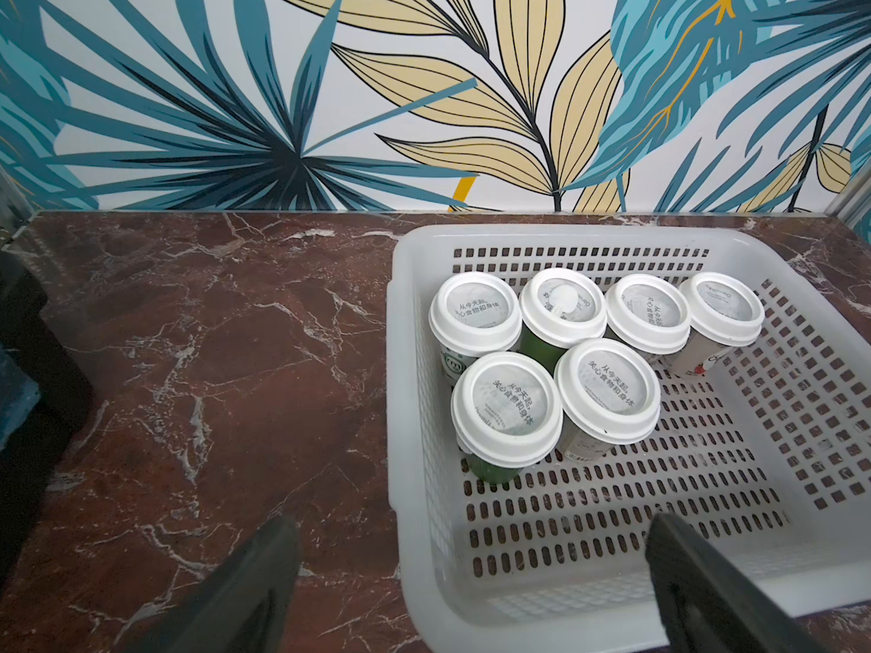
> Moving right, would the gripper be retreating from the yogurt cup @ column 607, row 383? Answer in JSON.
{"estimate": false}
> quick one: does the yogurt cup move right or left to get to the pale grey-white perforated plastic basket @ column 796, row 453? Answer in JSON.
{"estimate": "right"}
